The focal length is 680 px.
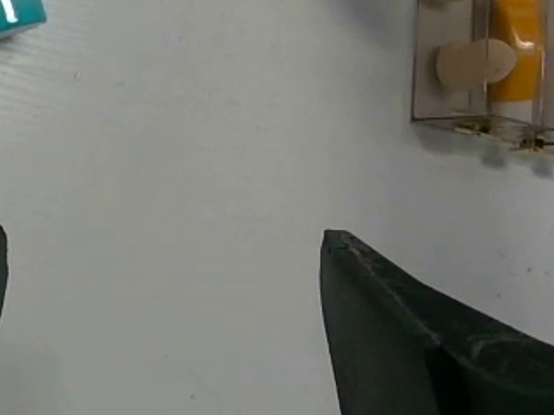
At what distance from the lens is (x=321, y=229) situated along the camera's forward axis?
18.10 inches

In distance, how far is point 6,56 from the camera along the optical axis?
12.04 inches

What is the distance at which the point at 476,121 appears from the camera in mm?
518

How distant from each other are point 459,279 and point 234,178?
251 mm

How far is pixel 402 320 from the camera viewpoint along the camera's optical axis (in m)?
0.097

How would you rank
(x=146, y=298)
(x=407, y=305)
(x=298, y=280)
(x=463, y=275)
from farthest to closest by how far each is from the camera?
(x=463, y=275), (x=298, y=280), (x=146, y=298), (x=407, y=305)

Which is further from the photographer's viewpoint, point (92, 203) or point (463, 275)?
point (463, 275)

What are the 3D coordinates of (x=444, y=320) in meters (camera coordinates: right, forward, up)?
(0.022, 0.096, -0.015)

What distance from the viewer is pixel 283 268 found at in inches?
17.23

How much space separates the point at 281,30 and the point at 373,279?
33.9cm

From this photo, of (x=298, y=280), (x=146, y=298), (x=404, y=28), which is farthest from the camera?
(x=404, y=28)

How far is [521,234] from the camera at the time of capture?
64.2 cm

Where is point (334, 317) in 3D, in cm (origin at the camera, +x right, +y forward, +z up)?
(1.1, 13.8, -2.1)

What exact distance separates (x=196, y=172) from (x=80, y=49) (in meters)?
0.097

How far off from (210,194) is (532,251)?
376mm

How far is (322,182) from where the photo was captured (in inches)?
18.10

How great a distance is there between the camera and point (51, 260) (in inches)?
12.86

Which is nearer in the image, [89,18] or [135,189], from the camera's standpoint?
[89,18]

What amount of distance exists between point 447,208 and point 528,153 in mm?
126

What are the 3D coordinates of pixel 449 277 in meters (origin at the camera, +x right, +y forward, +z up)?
(0.134, 0.563, -0.055)

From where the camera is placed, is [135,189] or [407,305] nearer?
[407,305]

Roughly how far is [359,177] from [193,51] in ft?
0.530

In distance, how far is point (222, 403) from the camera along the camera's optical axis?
0.407 meters
